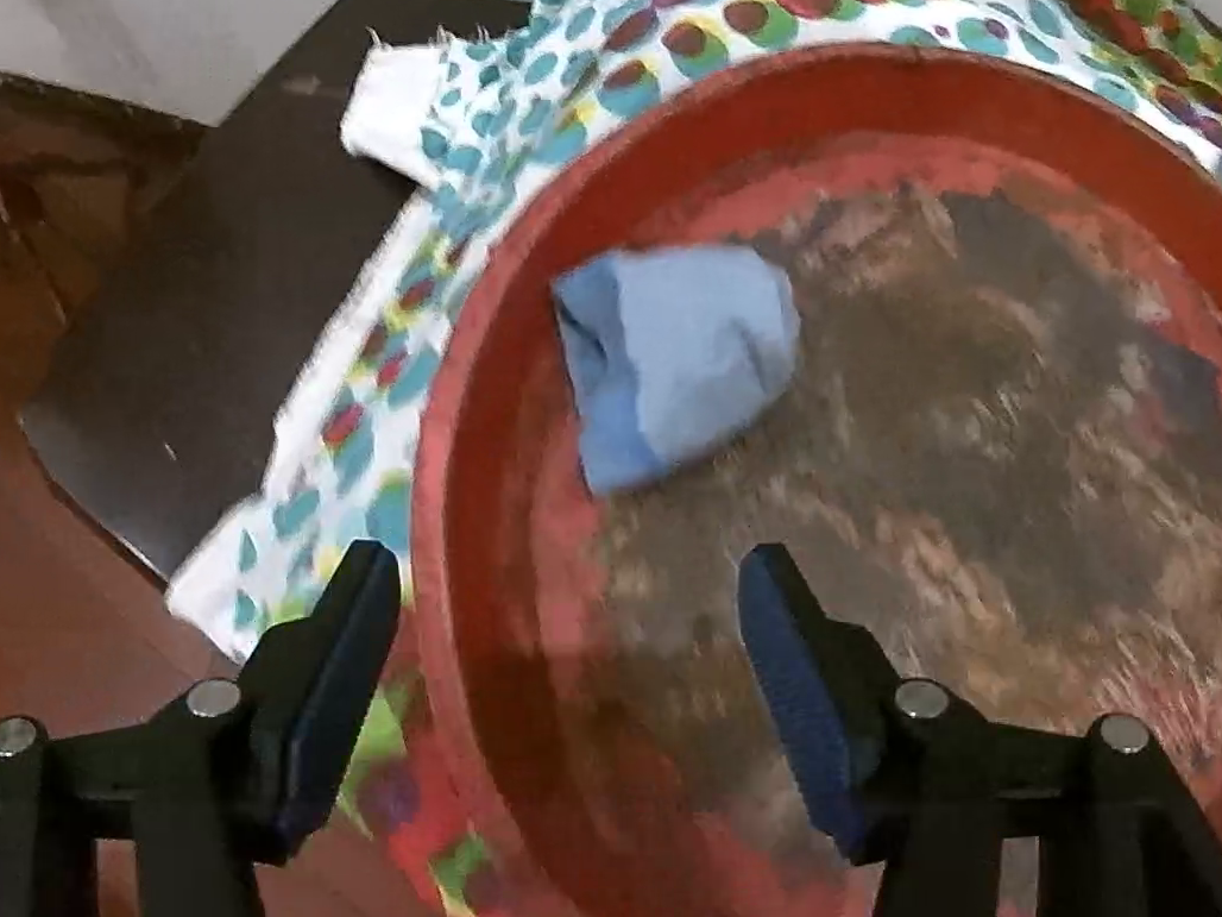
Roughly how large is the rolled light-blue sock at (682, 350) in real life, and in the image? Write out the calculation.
True size ≈ 5.8 cm
Edges: (666, 248), (700, 458)
Apparent size = sqrt((700 - 666)^2 + (458 - 248)^2) = 213 px
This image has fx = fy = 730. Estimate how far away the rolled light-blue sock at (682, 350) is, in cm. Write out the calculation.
Depth = focal length * true size / apparent size = 730 * 5.8 / 213 = 19.9 cm
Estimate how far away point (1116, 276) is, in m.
0.221
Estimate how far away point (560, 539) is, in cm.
20.4
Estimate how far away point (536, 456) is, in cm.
21.4
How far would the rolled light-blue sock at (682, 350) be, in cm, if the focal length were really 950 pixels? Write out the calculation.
Depth = focal length * true size / apparent size = 950 * 5.8 / 213 = 25.9 cm
